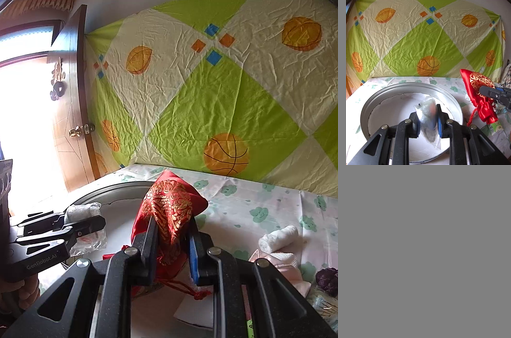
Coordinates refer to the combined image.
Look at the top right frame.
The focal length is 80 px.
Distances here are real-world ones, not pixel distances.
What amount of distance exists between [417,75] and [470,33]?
475 mm

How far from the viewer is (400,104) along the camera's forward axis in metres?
0.261

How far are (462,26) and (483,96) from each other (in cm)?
48.6

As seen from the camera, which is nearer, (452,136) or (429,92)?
(452,136)

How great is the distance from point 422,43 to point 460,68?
319 millimetres

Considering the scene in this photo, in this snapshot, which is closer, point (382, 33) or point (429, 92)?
point (429, 92)

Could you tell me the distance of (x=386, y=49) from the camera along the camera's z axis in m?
0.399

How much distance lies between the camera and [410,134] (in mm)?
65

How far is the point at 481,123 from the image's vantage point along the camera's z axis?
16.5cm

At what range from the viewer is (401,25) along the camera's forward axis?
347 millimetres

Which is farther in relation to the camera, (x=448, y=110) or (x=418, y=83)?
(x=418, y=83)

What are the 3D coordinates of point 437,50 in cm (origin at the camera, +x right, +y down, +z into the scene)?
(5.4, -19.2, 43.9)

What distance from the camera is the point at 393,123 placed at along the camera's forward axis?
0.181 metres

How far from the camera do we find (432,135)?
90 millimetres

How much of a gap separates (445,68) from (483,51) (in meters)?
0.357

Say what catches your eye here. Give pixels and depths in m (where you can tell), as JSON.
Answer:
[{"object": "clear plastic packet", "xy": [430, 122]}, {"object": "round metal tin", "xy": [408, 87], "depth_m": 0.302}, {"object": "green tissue pack", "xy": [493, 128]}, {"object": "patterned sheet", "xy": [418, 42], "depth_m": 0.405}]

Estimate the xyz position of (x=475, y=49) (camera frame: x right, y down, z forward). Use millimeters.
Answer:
(335, -246, 452)

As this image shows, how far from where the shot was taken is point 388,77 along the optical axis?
0.494 meters
